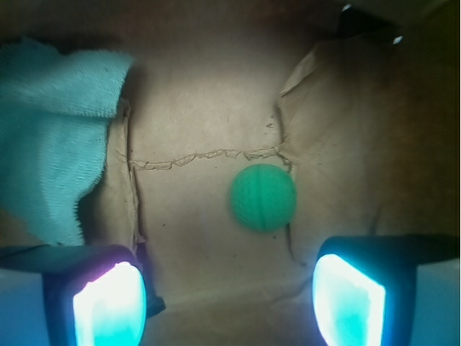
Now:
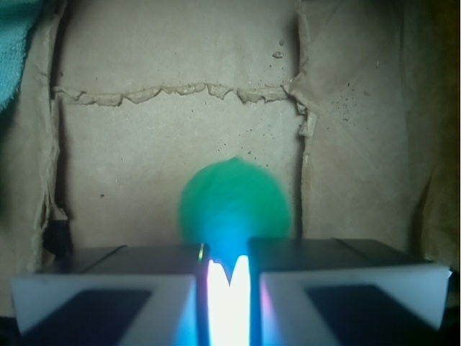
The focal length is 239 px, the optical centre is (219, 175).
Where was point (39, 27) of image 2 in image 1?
[114, 123]
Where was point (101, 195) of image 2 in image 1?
[163, 225]
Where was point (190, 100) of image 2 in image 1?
[214, 161]
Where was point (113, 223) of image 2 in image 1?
[171, 241]
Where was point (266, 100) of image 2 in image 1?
[263, 157]
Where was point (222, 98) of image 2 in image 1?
[234, 158]
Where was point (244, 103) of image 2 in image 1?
[249, 160]
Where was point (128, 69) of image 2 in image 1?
[174, 145]
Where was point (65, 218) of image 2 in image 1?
[144, 241]
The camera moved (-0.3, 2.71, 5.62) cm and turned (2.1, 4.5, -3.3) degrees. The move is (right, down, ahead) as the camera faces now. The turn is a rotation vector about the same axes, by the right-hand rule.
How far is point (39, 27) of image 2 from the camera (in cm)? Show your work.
Match in image 1: (114, 123)
Lens distortion: too large to triangulate
Depth by eye: about 8.5 cm
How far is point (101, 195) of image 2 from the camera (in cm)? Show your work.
Match in image 1: (163, 225)
Lens distortion: small
Corrected for the turn = (163, 225) rotated by (-2.1, -4.5, 3.3) degrees = (139, 231)
Parallax in x = 139 - 101 = 38 px
Pixels from centre = 139 - 219 = -80 px
Depth = (focal length * move right - pixels from centre * move ahead) / parallax = (239 * (-0.3) - (-80) * 5.62) / 38 = (-71.7 - (-449.6)) / 38 = 377.9 / 38 = 9.9 cm
